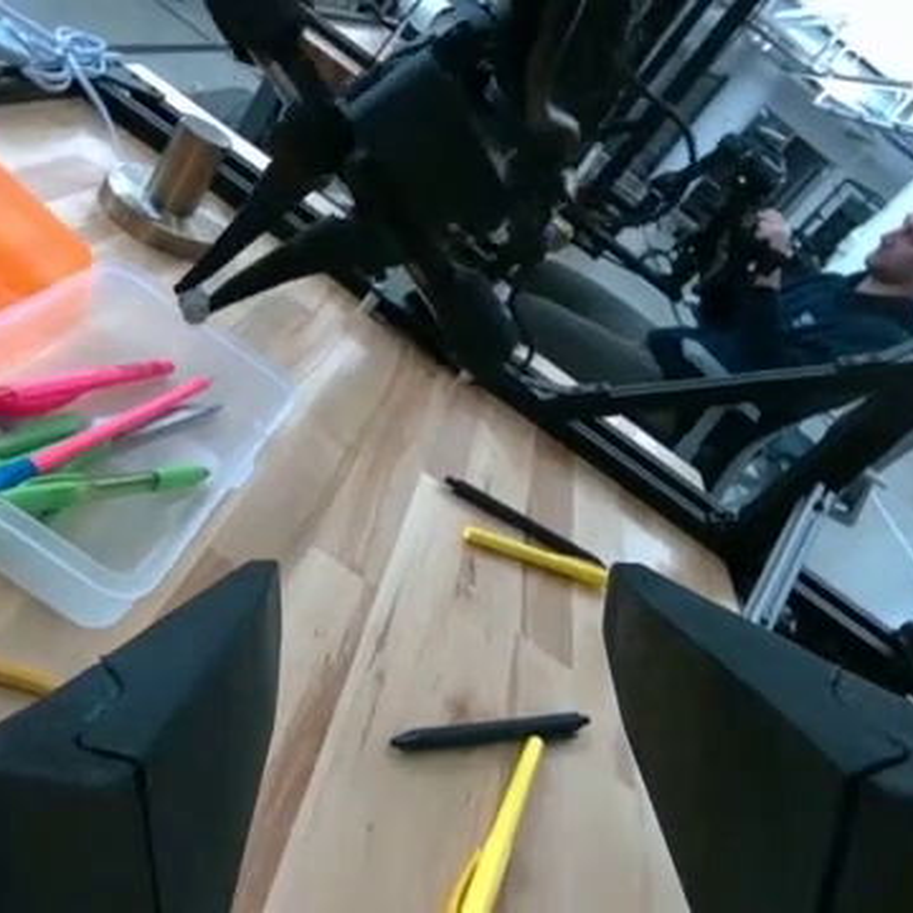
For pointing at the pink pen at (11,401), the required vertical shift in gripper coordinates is down.
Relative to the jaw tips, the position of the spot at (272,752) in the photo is lower.
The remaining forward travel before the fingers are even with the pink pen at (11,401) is 9.9 inches.
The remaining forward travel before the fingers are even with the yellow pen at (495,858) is 6.7 inches.
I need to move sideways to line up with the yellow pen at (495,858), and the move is 1.5 inches to the right.
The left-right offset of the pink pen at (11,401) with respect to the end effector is 6.8 inches to the left.
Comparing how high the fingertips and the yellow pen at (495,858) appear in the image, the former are higher.
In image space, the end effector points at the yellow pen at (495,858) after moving down.
